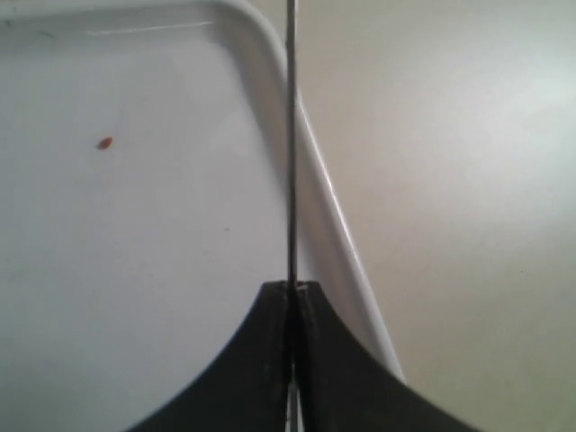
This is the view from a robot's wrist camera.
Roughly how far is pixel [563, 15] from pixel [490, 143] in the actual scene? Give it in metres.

0.126

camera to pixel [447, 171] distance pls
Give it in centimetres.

22.8

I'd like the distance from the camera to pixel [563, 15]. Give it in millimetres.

295

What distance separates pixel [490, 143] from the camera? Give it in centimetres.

24.4

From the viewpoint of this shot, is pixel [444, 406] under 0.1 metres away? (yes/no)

no

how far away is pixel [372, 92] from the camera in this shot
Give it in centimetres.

21.8

